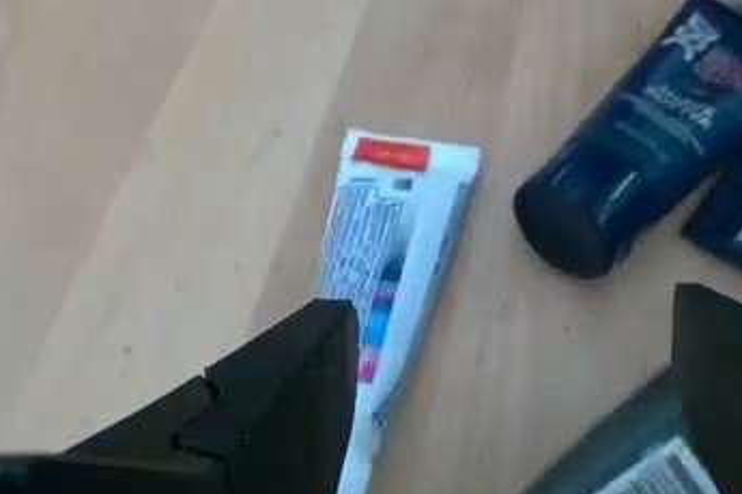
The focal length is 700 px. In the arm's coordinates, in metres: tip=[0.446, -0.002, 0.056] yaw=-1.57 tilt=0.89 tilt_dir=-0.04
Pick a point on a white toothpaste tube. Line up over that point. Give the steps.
White toothpaste tube: pixel (388, 256)
Spot straight below the gripper: (479, 403)
Error right in the picture ≈ -0.022 m
Error up in the picture ≈ 0.029 m
Picture right, in the arm's axes = (cos(yaw), sin(yaw)) = (cos(-1.57), sin(-1.57)) = (0.001, -1.000)
Picture up, in the arm's axes = (-sin(yaw), cos(yaw)) = (1.000, 0.001)
Move = error right * picture right + error up * picture up = -0.022 * (0.001, -1.000) + 0.029 * (1.000, 0.001) = (0.029, 0.022) m
New position = tip + move = (0.446, -0.002) + (0.029, 0.022) = (0.475, 0.020) m
Distance to move = sqrt(0.029^2 + 0.022^2) = 0.036 m
Lined up already (within 0.02 m)? 0.036 >= 0.02, so no
